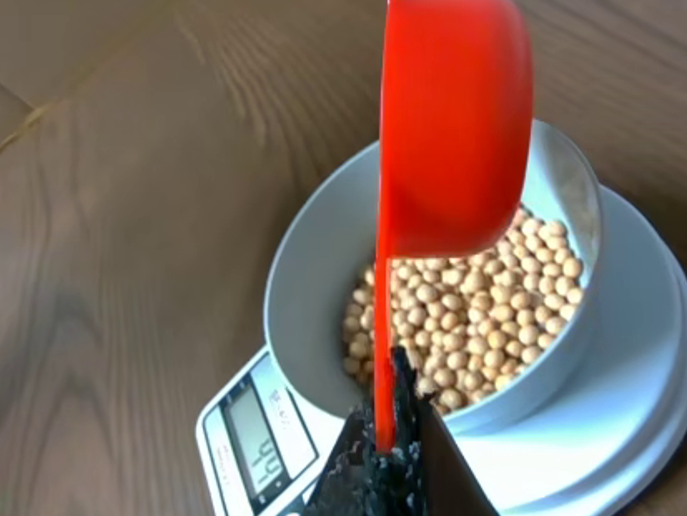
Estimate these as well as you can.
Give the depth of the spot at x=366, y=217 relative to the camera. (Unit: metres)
About 0.23 m from the camera.
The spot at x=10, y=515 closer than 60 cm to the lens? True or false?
true
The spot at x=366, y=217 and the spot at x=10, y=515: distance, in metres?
Best guess: 0.31 m.
